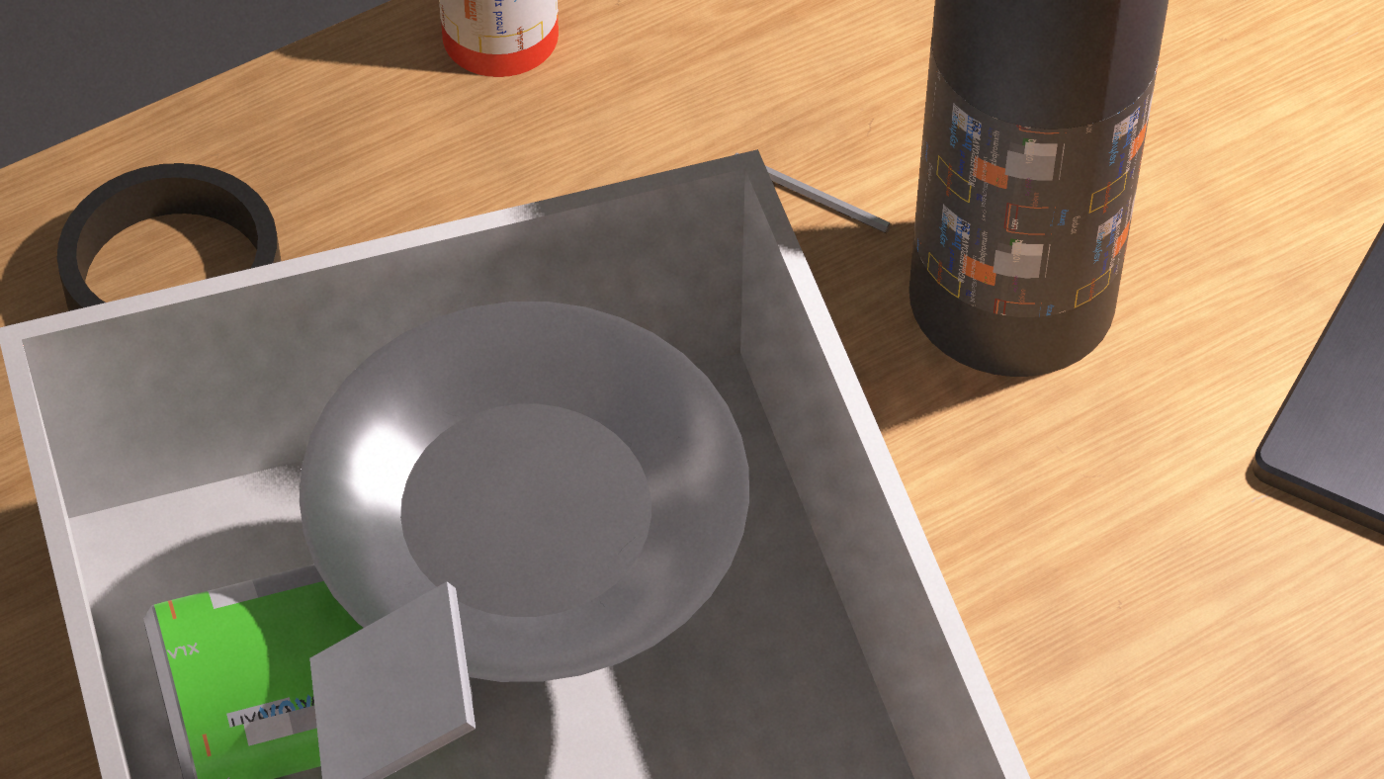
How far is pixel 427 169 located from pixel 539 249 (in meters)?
0.173

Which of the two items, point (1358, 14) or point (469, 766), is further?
point (1358, 14)

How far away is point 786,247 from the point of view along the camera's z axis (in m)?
1.240

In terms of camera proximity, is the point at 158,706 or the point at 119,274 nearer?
the point at 158,706

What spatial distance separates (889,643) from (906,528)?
0.244 feet

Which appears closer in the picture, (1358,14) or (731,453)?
(731,453)

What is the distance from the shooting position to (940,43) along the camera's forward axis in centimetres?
123.7

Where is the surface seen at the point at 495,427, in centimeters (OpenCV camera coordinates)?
(-7.5, 1.4, 123.2)

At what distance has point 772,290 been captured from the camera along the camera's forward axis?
126.8 cm

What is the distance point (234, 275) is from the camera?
1.231 metres

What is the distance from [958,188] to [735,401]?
137 mm

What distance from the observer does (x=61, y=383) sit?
1.238 m

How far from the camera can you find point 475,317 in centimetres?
124.1

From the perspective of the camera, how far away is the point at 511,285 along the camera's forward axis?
1.276 metres

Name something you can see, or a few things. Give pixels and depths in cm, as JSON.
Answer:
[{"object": "tile", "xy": [392, 690], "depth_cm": 113.9}, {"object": "plate", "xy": [528, 485], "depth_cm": 121.7}]

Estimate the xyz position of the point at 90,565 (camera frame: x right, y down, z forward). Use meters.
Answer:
(-0.239, 0.070, 1.291)

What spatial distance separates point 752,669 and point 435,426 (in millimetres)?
157

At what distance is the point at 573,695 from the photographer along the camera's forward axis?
125.5 cm
